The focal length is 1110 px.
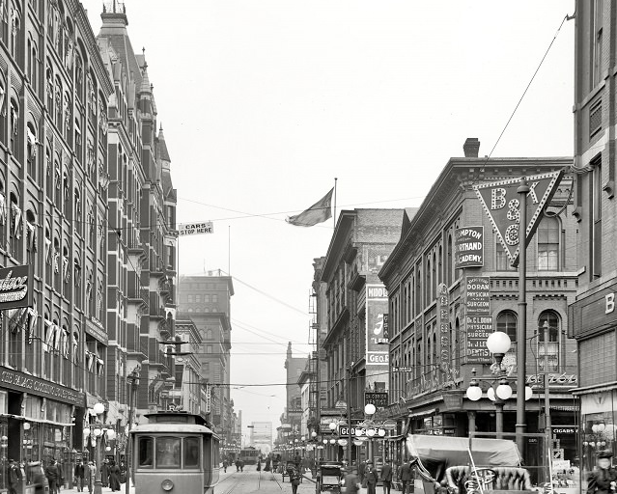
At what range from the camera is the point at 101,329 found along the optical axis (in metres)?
67.8

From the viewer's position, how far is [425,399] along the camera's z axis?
2007 inches

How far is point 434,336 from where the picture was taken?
5041 centimetres

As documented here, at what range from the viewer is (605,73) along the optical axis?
944 inches

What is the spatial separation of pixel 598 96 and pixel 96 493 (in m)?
24.0

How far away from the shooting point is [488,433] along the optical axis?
44.1 meters

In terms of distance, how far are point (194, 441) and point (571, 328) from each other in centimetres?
973

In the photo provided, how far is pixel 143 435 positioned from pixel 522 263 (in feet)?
36.6

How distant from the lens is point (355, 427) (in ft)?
194

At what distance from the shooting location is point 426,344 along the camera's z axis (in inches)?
2105

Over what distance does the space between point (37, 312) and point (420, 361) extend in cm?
1944

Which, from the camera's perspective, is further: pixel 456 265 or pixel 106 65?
pixel 106 65

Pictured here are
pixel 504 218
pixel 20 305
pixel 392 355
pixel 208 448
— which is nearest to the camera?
pixel 504 218

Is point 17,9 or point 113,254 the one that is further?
point 113,254

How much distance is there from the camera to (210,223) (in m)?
77.7

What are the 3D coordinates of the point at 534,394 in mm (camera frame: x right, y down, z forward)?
(8669, 5657, 42779)

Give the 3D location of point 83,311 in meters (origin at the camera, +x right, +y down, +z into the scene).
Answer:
(-12.35, 3.53, 60.35)

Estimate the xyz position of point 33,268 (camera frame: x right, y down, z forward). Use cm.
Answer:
(-1190, 94, 4748)

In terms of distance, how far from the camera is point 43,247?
161ft

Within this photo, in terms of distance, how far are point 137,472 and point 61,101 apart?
31.2 m

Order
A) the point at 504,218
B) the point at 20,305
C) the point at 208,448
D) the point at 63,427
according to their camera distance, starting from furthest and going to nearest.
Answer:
the point at 63,427
the point at 20,305
the point at 208,448
the point at 504,218

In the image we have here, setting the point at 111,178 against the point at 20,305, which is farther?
the point at 111,178

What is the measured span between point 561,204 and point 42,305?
2276 centimetres
